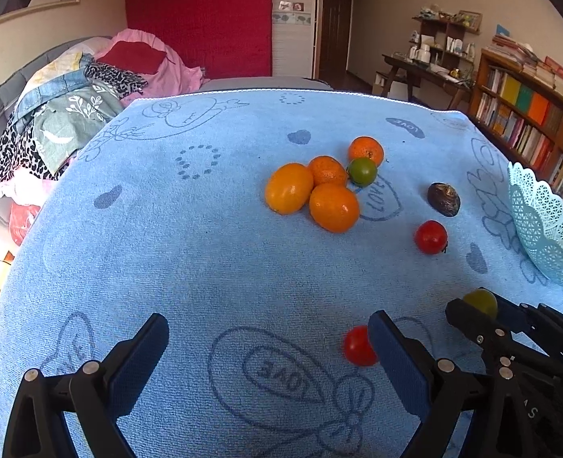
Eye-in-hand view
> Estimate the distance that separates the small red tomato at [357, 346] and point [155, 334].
10 centimetres.
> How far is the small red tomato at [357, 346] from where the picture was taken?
12 centimetres.
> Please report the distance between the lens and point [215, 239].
18 centimetres.
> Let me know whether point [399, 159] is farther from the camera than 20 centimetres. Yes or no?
Yes.
